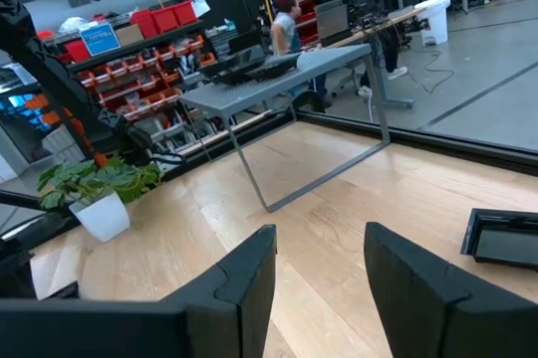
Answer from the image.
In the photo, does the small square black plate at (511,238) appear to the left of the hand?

No.

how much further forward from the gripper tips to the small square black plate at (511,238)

~13.8 cm.

